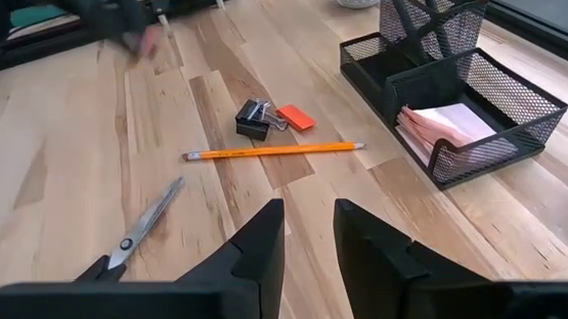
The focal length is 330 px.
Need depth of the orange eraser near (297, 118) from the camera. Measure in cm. 36.5 centimeters
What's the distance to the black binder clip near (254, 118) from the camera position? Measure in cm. 37.1 centimeters
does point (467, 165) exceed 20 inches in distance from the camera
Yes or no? No
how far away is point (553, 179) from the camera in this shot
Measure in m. 0.278 meters
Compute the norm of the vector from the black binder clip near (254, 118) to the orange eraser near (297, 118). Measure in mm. 48 millimeters
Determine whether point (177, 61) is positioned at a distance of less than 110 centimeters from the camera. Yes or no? Yes
